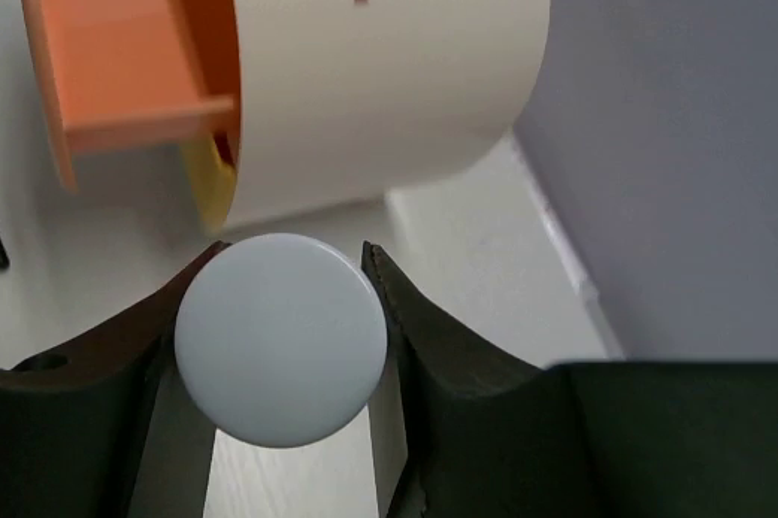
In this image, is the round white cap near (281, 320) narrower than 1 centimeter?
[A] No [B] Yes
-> A
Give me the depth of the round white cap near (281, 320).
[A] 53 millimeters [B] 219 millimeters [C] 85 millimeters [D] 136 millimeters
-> C
